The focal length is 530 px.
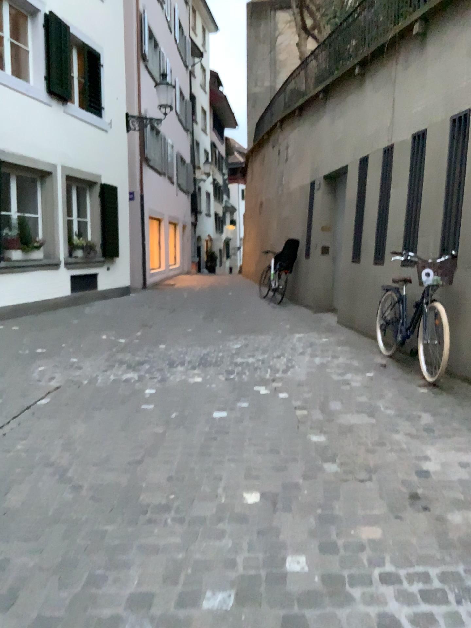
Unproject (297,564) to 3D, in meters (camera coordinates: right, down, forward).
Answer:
(0.25, 1.04, 2.14)

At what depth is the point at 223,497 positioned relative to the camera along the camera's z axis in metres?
2.73

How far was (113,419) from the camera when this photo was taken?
4.05 metres

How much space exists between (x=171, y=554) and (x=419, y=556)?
103 cm

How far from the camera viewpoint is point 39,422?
4.05 m

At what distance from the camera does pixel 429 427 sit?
3.70 meters

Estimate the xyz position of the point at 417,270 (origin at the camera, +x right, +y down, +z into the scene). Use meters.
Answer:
(1.70, -0.35, 4.89)

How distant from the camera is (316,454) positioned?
3.28m

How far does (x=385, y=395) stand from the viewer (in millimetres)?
4512

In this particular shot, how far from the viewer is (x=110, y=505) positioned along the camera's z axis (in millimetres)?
2676

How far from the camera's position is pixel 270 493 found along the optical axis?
2770 mm

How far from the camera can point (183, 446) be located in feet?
11.3

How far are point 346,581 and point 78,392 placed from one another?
3.33 m

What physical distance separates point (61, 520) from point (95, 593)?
0.64m

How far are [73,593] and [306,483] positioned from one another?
1.34 meters

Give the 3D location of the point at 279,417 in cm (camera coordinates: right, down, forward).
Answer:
(34, 84, 402)
